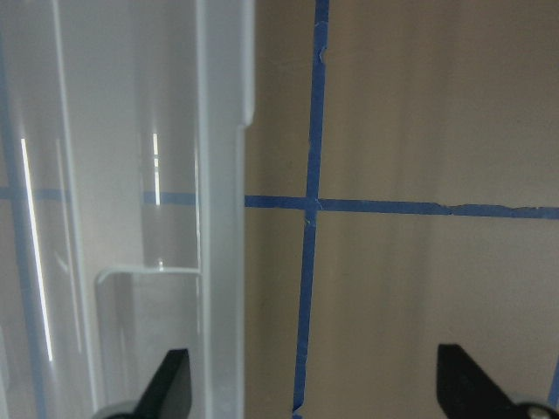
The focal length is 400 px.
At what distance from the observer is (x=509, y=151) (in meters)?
0.321

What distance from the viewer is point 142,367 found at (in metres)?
0.366

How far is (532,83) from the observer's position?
30.8 centimetres

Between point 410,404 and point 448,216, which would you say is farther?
point 410,404

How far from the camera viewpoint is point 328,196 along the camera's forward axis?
328mm

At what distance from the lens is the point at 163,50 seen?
0.299 metres

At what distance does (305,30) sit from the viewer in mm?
297

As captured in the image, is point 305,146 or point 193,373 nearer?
point 305,146

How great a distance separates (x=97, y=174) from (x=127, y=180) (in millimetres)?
24

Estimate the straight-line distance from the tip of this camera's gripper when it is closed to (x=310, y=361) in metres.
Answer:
0.223

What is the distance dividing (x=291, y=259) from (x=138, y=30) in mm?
213

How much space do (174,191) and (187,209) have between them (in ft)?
0.059

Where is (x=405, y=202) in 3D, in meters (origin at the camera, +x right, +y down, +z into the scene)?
(0.099, -0.004, 0.330)

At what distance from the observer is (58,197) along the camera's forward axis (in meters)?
0.325

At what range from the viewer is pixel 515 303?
0.354m

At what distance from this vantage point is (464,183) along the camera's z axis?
1.073 feet

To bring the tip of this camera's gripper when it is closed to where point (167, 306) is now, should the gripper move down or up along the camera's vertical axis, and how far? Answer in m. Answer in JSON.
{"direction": "down", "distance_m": 0.027}

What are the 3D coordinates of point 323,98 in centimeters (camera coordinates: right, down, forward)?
(3.0, -8.3, 30.9)

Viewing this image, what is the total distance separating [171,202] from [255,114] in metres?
0.098

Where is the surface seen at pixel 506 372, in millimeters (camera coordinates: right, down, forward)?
(205, 154, 372)

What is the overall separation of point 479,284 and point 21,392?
0.422m

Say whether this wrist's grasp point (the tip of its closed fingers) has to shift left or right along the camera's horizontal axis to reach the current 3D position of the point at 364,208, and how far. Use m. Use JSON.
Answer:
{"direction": "right", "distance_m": 0.055}

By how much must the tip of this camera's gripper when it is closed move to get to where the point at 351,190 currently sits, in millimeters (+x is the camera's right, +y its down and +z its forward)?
(43, -73, 168)

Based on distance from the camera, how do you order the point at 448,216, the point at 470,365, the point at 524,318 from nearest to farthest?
the point at 470,365, the point at 448,216, the point at 524,318

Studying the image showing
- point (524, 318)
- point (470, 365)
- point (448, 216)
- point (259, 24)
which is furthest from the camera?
point (524, 318)

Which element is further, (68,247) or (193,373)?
(193,373)

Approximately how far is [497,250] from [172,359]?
0.985 ft
